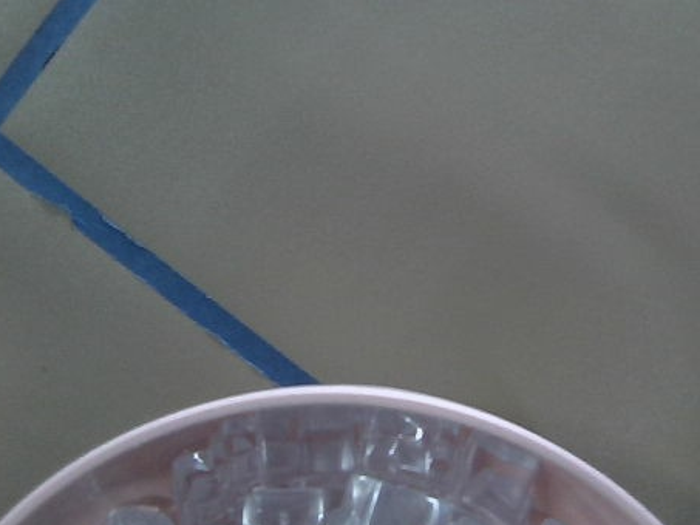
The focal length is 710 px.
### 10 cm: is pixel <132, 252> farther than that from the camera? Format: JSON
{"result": true}

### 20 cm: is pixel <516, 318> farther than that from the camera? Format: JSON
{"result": true}

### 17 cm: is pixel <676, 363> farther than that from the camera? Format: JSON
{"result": true}

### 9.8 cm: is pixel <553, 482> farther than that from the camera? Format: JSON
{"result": true}

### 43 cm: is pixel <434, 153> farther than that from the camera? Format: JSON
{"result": false}

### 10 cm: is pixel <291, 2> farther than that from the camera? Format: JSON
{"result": true}

